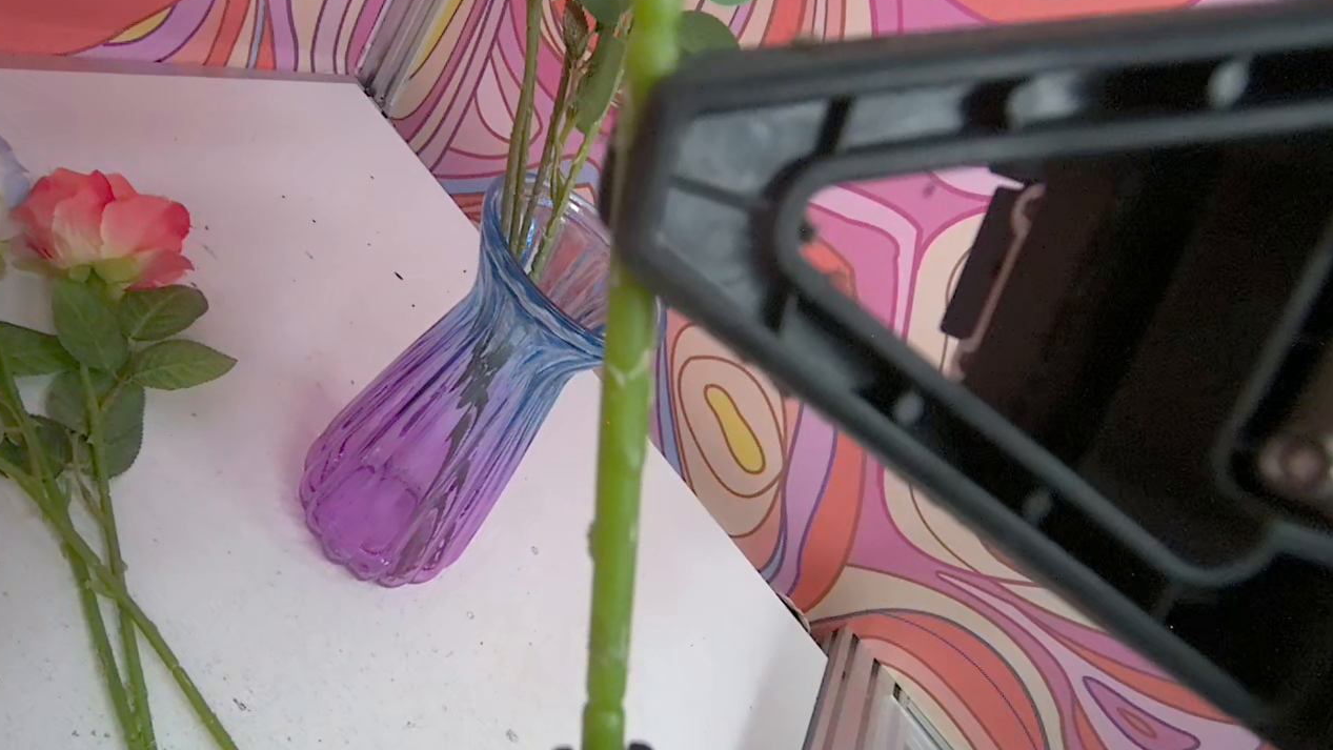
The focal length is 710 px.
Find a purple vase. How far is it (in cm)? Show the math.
Position in the image: (411, 464)
Edge pixels: (410, 346), (535, 433)
Span in pixels = √((535 − 410)² + (433 − 346)²) = 152 px
Real span ≈ 7.5 cm
Distance from the camera = focal length × real span / span in pixels = 710 × 7.5 / 152 = 35.0 cm
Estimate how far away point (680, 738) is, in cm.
48.8
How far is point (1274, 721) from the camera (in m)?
0.072
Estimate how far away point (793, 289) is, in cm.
6.3
